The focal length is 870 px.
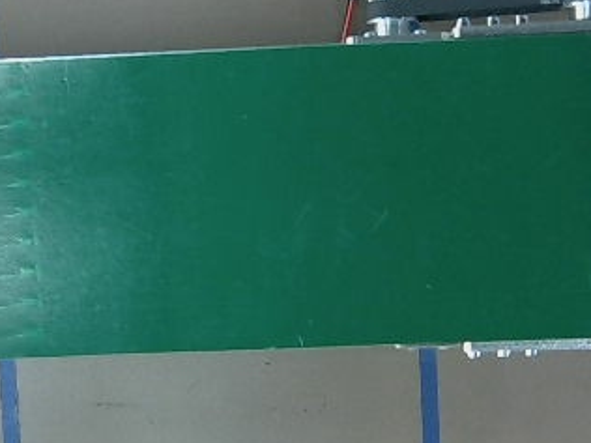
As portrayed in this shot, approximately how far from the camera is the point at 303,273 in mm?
433

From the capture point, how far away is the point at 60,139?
1.411ft

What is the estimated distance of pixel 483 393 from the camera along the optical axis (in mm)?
502

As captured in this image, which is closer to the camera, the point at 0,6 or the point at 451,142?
the point at 451,142

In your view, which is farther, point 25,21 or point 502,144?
point 25,21

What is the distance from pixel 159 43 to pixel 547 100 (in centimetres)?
21.6

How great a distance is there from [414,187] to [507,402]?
156 millimetres

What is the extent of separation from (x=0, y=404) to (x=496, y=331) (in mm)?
288

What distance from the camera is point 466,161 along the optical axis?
0.426 meters

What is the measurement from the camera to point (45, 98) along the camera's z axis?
0.428 m

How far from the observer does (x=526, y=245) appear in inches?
16.89

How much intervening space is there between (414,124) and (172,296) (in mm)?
147

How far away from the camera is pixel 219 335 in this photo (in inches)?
17.13

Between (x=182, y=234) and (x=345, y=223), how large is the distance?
81 mm

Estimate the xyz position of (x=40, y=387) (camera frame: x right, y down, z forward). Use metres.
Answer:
(-0.149, 0.097, 0.508)

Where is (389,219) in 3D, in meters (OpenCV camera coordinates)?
(0.047, -0.001, 0.430)

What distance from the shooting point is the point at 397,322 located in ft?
1.421

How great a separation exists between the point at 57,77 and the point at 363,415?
25.4cm

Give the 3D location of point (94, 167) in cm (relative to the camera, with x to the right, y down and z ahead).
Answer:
(-10.0, -2.7, 43.1)

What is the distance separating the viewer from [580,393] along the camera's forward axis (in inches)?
19.70

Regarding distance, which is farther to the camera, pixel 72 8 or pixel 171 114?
pixel 72 8
